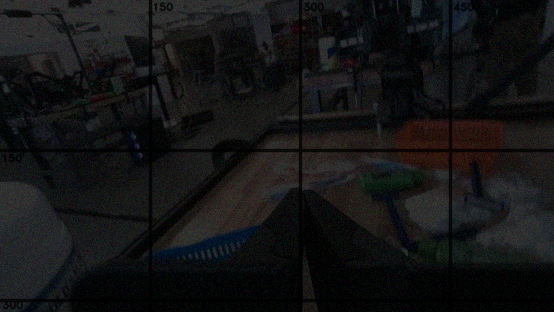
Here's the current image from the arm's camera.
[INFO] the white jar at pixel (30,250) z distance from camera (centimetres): 10
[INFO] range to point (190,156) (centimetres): 352
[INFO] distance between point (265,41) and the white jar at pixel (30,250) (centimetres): 562
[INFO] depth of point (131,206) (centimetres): 254
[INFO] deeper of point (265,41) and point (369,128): point (265,41)
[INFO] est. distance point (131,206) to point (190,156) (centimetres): 111
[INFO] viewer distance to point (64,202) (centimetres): 289
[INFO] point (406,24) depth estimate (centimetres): 49
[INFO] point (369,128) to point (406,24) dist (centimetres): 30
